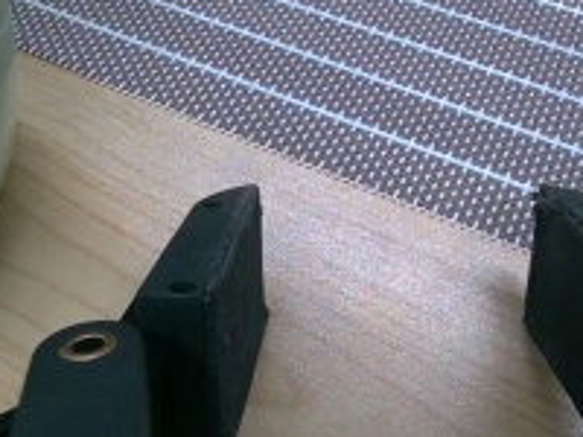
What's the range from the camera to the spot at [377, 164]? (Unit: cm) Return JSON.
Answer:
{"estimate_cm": 12.4}
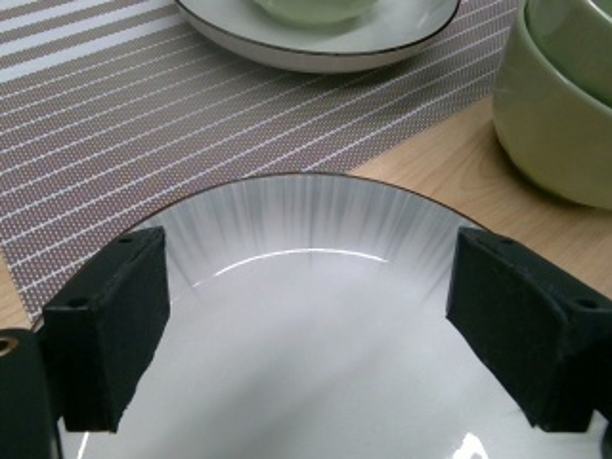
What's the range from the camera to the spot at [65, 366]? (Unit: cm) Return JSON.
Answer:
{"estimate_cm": 6.4}
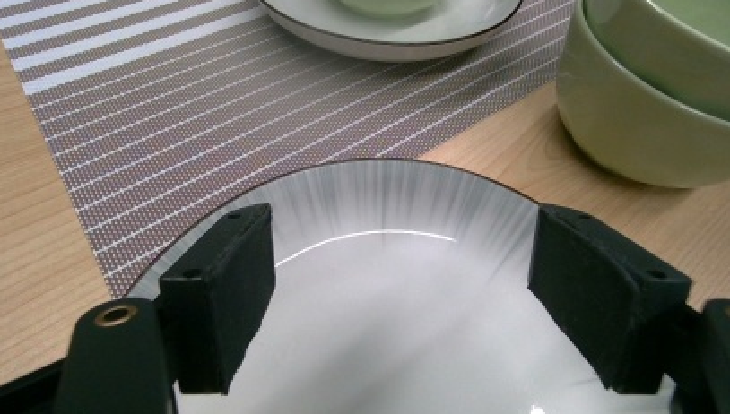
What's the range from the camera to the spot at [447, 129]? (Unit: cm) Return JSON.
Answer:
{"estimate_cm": 21.6}
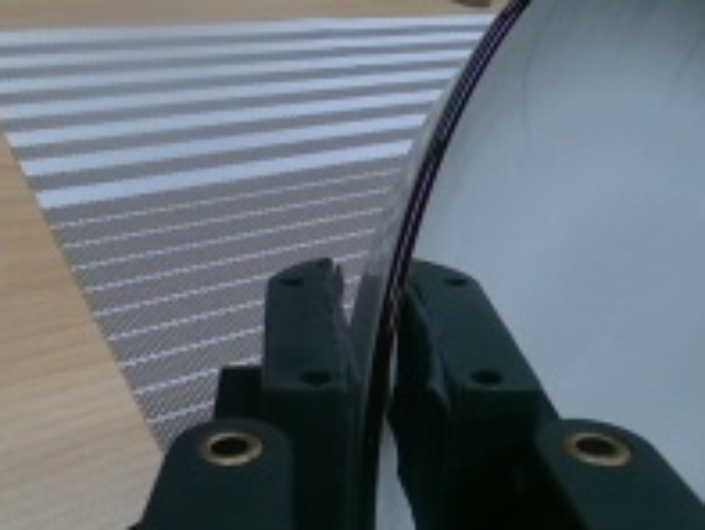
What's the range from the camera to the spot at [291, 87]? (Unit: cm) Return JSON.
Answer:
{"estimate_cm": 43.8}
